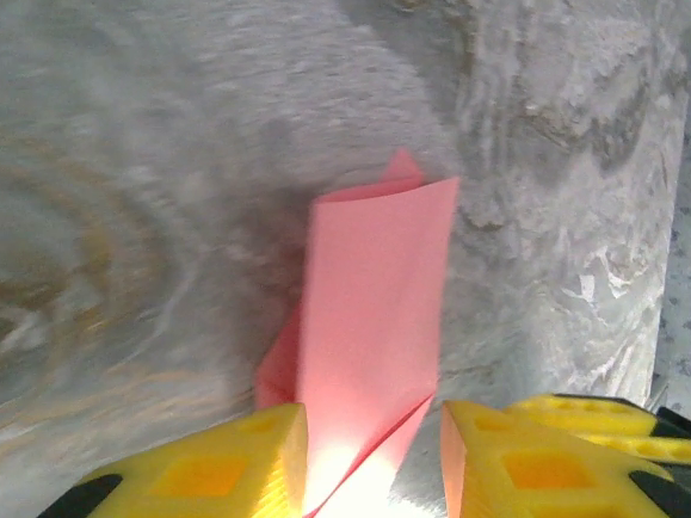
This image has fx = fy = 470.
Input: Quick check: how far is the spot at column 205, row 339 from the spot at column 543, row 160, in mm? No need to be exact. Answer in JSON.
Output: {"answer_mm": 207}
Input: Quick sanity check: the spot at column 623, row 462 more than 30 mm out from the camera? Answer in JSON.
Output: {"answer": true}
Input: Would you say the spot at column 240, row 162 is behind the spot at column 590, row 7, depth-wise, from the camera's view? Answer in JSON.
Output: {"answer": false}
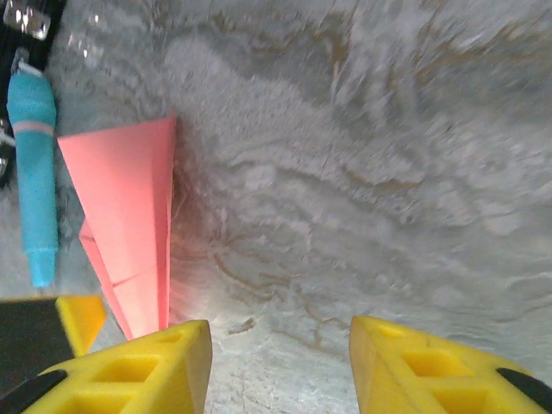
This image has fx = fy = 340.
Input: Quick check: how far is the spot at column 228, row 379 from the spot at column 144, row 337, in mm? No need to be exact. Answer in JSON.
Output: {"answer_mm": 151}
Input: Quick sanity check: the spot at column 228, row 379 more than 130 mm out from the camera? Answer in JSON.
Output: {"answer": true}
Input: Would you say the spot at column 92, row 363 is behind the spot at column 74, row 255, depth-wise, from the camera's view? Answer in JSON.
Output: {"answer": false}
